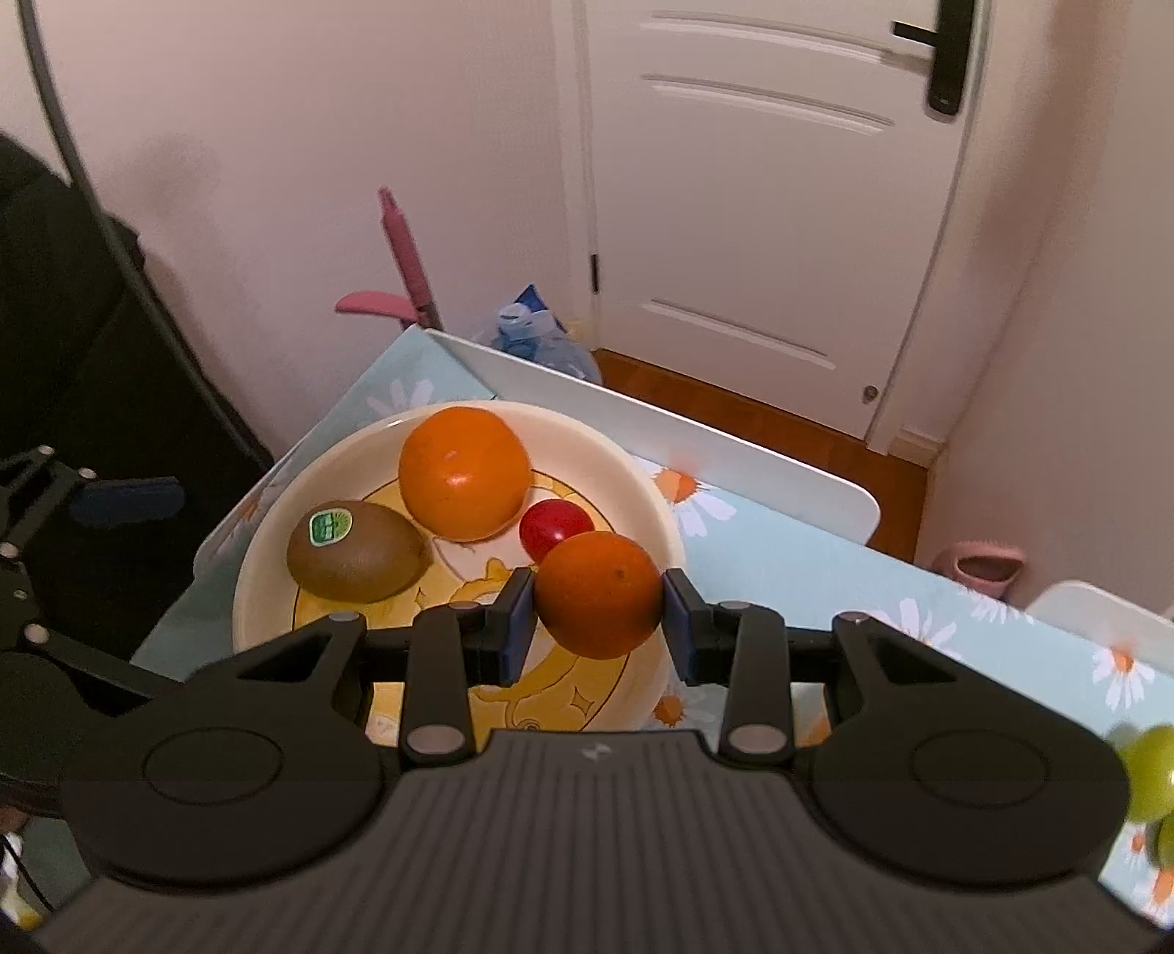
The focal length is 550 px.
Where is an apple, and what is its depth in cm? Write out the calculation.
Location: (548, 521)
Edge pixels: (521, 543), (579, 507)
Size in the image = √((579 − 521)² + (543 − 507)²) = 68 px
True size ≈ 3.0 cm
Distance = focal length × true size / size in the image = 550 × 3.0 / 68 = 24.3 cm
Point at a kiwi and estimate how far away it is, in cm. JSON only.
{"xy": [352, 551], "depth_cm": 21.4}
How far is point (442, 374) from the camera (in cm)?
30.3
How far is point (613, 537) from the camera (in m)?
0.138
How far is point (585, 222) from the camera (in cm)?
122.6
